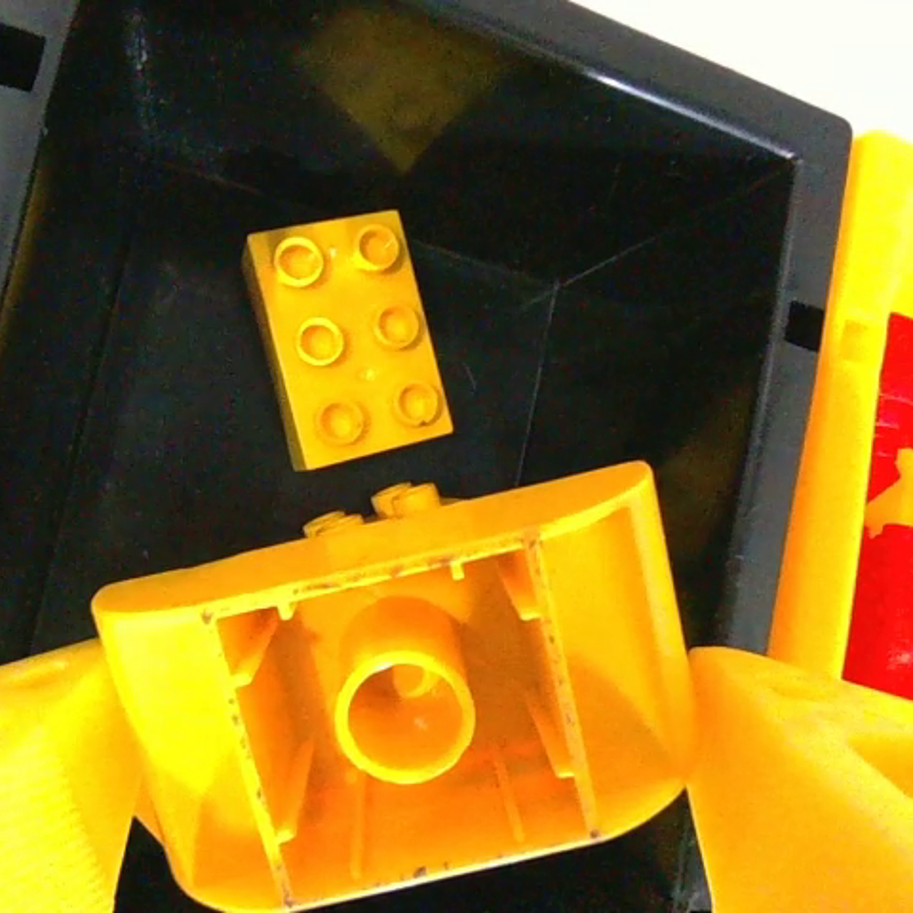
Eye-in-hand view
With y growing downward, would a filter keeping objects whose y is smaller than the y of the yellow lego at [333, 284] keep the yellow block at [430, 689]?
no
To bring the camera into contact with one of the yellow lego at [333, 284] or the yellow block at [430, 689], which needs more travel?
the yellow lego
